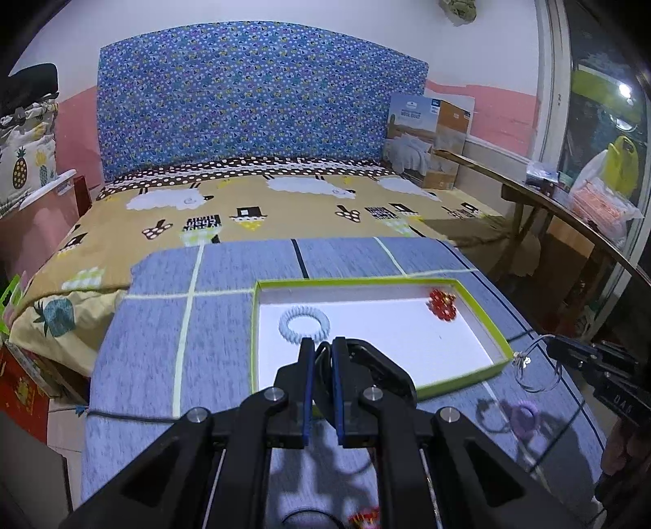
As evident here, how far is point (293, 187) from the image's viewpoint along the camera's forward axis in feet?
3.032

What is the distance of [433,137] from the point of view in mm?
1033

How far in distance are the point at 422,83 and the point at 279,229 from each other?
5.015 ft

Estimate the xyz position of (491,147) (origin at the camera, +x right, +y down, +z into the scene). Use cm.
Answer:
(96.4, -74.9, 103.3)

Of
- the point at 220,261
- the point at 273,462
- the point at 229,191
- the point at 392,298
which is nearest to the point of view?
the point at 273,462

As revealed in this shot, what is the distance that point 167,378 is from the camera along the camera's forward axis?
0.191 meters

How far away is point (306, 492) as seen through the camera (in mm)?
134

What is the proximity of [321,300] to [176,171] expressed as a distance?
1.126 m

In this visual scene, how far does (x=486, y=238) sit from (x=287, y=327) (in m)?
0.783

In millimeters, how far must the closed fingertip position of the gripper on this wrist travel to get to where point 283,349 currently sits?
124

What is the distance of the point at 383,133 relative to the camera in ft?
4.434

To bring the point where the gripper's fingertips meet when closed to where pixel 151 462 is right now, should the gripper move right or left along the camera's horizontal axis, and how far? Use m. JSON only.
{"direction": "left", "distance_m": 0.042}

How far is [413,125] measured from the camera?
3.647 ft

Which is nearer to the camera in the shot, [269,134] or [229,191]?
[229,191]

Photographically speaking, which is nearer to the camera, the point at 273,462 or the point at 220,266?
the point at 273,462

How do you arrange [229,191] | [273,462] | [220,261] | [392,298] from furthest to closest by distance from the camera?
[229,191]
[220,261]
[392,298]
[273,462]

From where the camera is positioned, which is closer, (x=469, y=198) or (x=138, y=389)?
(x=138, y=389)

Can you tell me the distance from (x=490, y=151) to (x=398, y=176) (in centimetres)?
59.7

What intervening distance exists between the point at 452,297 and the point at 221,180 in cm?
95.6

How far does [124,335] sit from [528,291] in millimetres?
1476

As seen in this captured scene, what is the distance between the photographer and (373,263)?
393mm

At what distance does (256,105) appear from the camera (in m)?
1.027

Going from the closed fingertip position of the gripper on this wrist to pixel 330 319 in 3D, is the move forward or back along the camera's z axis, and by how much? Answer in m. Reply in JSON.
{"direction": "forward", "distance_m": 0.155}

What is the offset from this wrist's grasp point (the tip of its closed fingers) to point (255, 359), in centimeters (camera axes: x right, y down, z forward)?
(-5.9, 3.7, 7.9)

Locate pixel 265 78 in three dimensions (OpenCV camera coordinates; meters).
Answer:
(-0.290, -1.023, 0.946)

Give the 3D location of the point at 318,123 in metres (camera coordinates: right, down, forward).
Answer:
(-0.020, -0.871, 1.203)

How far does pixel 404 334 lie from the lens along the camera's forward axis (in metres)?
0.277
